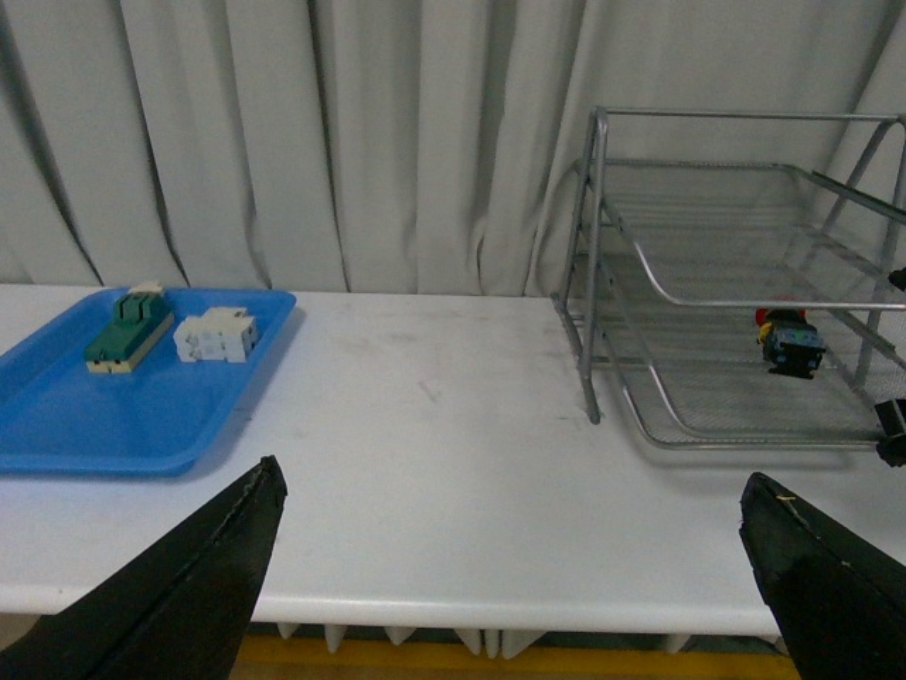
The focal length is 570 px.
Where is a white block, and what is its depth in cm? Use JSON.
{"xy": [217, 336], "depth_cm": 59.2}
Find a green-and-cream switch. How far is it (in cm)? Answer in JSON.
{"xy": [129, 330], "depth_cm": 60.7}
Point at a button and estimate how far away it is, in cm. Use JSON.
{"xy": [789, 342], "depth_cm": 43.7}
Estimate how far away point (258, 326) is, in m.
0.668
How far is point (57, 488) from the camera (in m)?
0.456
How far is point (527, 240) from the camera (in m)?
0.711
